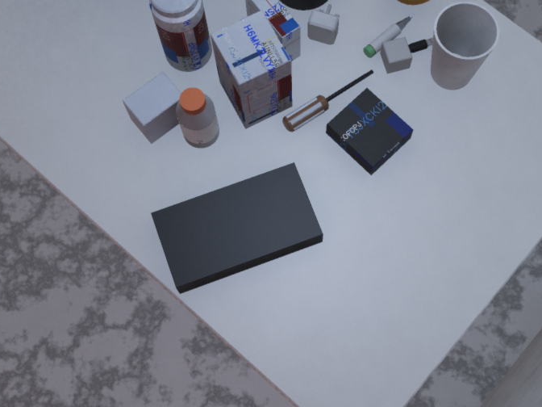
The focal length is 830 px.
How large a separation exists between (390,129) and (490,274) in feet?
0.71

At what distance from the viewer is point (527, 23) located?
187.0 centimetres

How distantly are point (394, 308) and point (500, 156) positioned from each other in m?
0.24

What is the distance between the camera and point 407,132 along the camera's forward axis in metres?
1.03

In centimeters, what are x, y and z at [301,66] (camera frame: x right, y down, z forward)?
(4.0, -18.1, 109.9)

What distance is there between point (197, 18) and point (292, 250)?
300 mm

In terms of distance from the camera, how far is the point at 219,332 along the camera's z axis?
3.255 feet

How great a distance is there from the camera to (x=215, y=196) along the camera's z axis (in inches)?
39.76

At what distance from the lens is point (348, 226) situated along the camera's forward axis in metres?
1.03

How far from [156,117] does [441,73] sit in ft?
1.18

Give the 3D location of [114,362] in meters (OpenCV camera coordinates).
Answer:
(-0.311, 0.315, 1.662)

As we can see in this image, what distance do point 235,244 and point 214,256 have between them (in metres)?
0.03

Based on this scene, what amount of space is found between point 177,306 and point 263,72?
2.754ft

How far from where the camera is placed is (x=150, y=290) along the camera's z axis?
67.13 inches

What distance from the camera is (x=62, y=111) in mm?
1089

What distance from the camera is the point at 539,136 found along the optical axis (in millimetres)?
1057

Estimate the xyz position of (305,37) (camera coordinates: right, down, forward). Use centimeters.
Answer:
(4.6, -22.2, 111.2)

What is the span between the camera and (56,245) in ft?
5.71
